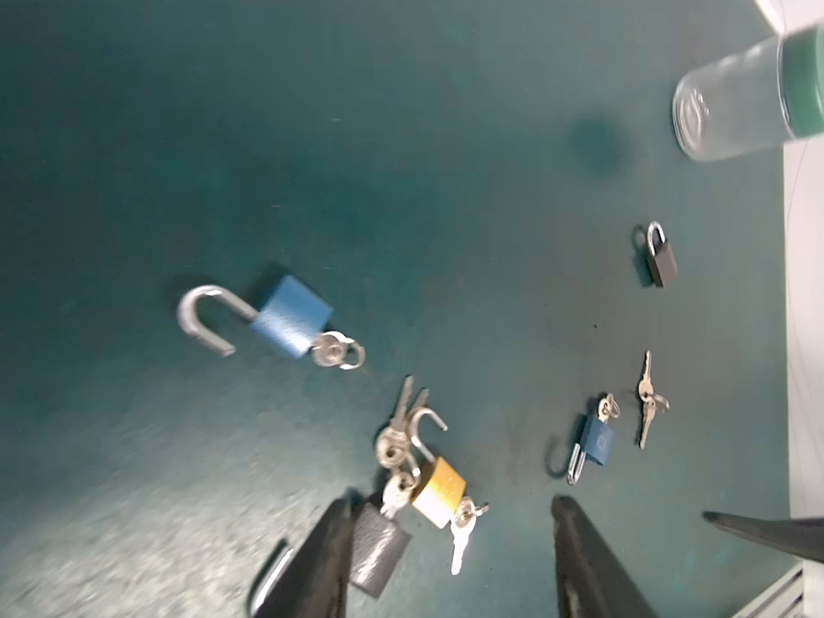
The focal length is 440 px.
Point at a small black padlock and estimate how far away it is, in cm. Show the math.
Location: (662, 263)
Endpoints: (650, 223), (667, 283)
Span in pixels = √((667 − 650)² + (283 − 223)²) = 62 px
Actual span ≈ 5.1 cm
Depth = focal length × actual span / span in pixels = 440 × 5.1 / 62 = 36.2 cm
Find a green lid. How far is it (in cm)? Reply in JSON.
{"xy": [810, 73], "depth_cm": 34.0}
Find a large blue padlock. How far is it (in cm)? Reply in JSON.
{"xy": [294, 314], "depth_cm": 18.0}
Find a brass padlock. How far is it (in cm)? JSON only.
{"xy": [438, 495], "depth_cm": 22.2}
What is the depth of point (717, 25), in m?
0.518
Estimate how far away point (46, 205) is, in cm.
14.2
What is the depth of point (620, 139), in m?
0.367
